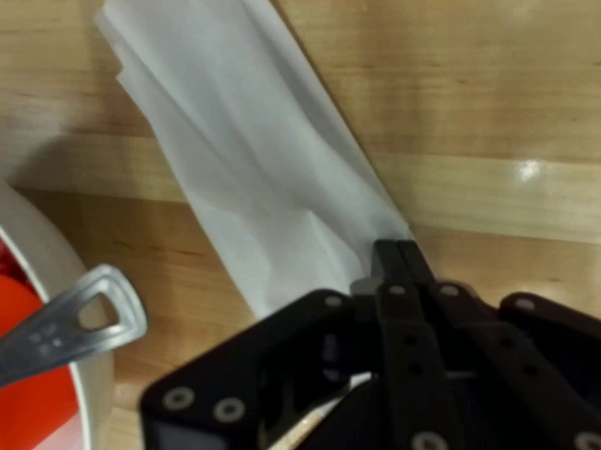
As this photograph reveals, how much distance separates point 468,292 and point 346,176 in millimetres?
64

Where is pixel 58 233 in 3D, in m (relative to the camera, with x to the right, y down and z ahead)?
(-0.084, 0.003, 0.163)

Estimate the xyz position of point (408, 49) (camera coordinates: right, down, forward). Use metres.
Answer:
(0.037, -0.060, 0.156)

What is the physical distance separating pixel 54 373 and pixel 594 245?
196mm

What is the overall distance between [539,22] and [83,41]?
0.563 ft

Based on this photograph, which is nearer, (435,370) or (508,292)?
(435,370)

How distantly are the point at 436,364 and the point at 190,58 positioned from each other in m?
0.145

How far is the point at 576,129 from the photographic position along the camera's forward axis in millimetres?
147

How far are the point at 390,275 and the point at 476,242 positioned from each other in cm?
4.5

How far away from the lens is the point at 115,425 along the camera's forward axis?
0.766ft

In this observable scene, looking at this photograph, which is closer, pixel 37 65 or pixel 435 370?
pixel 435 370

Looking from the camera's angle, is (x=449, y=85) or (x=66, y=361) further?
(x=449, y=85)

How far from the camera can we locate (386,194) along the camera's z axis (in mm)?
169

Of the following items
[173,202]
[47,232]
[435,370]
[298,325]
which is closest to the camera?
[435,370]

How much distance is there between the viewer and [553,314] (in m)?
0.114

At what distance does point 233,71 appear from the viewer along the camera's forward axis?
0.173 m

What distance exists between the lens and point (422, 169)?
164 mm

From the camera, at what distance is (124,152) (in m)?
0.197

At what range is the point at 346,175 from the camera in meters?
0.169

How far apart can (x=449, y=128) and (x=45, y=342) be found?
141 millimetres

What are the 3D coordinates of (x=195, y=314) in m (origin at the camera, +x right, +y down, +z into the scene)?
(-0.046, 0.040, 0.205)

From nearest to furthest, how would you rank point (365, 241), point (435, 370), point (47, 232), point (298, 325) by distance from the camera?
point (435, 370) < point (298, 325) < point (47, 232) < point (365, 241)

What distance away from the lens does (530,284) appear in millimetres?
162
